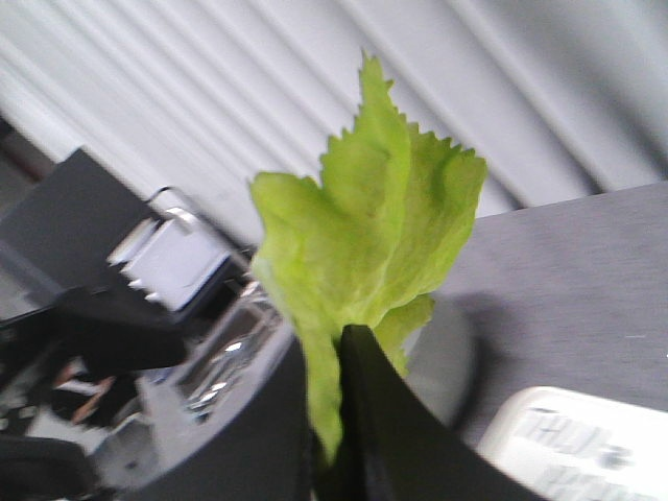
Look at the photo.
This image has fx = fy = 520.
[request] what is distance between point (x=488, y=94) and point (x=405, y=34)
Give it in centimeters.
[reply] The distance is about 12.5 cm.
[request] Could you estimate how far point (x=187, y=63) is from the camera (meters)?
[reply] I'd estimate 1.020 m.
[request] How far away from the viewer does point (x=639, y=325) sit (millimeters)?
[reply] It's 468 mm away.
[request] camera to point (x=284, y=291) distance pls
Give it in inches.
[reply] Depth: 3.9 in.
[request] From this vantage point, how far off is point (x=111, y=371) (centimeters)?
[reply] The camera is 28.1 cm from point (x=111, y=371).
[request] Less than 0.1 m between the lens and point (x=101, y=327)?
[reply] No
